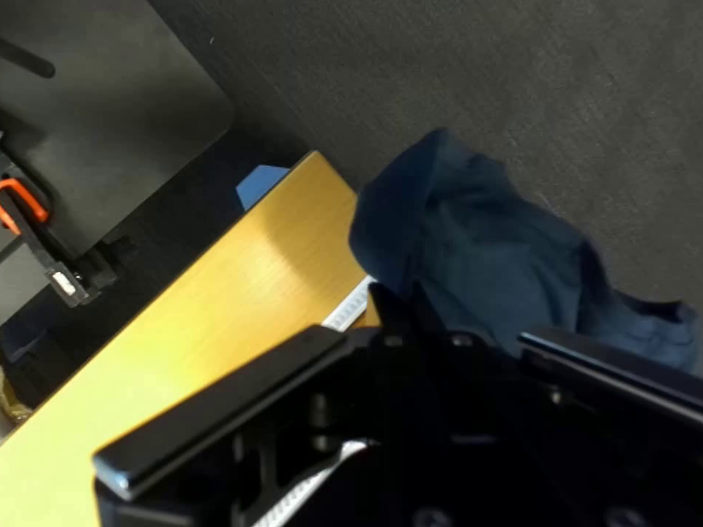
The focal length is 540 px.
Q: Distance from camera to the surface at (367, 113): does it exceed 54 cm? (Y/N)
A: Y
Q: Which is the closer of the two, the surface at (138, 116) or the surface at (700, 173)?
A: the surface at (138, 116)
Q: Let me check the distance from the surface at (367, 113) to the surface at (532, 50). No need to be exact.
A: 41 cm
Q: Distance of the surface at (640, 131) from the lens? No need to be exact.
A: 137 cm
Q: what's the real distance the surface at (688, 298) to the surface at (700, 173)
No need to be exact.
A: 32 cm
